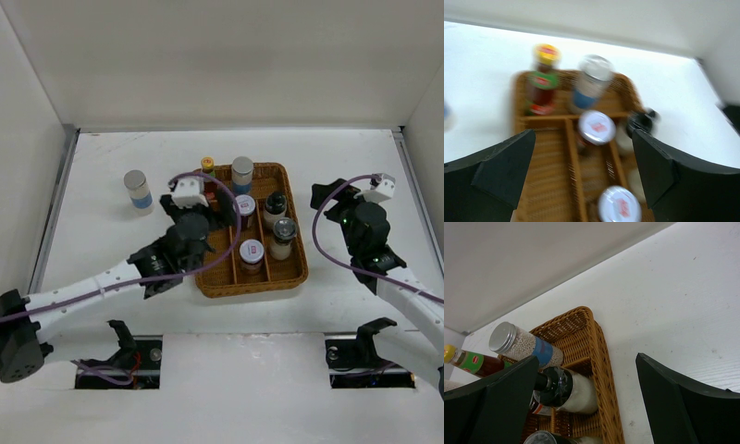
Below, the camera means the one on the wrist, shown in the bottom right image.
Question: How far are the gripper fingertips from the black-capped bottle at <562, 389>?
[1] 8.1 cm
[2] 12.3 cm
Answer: 2

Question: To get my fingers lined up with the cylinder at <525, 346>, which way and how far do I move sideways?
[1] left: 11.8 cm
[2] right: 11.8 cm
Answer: 1

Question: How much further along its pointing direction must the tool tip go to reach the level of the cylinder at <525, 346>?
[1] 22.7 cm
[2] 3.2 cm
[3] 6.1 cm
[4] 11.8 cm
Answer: 4

